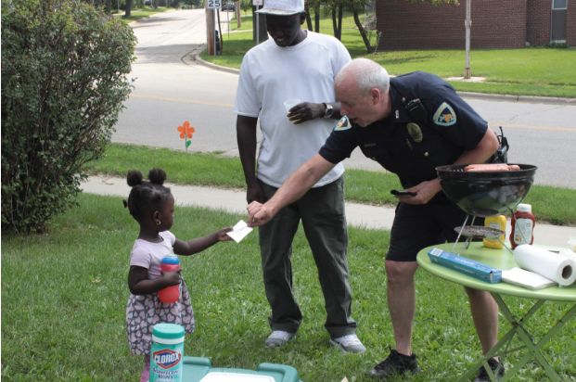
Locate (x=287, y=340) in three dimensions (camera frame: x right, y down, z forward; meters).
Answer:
(-0.01, 0.96, 3.90)

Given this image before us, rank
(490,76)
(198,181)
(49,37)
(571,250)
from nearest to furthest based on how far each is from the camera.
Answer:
(571,250) → (49,37) → (198,181) → (490,76)

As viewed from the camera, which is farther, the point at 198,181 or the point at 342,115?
the point at 198,181

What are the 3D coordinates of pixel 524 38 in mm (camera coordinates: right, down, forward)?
(11049, -7128, 28469)

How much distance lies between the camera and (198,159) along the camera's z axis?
9.08m

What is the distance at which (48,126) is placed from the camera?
17.7 feet

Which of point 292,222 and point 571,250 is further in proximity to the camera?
point 292,222

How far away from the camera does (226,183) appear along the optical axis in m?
8.14

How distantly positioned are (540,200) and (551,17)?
24.7 metres

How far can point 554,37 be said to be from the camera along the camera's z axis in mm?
28422

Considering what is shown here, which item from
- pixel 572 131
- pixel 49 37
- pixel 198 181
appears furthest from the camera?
pixel 572 131

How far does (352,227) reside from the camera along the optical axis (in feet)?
20.3

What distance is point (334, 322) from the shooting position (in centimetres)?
386

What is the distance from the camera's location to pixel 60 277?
4.77 metres

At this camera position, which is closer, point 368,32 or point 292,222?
point 292,222

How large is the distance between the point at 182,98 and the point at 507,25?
1910 cm

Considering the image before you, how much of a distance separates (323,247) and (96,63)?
10.1 feet

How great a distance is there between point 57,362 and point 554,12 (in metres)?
29.8

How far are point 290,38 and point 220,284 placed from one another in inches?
84.5

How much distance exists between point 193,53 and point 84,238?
23807 millimetres

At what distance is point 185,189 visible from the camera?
8.04 metres

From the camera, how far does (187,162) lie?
884cm

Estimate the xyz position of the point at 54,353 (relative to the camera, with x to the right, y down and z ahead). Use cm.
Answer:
(-139, 97, 363)
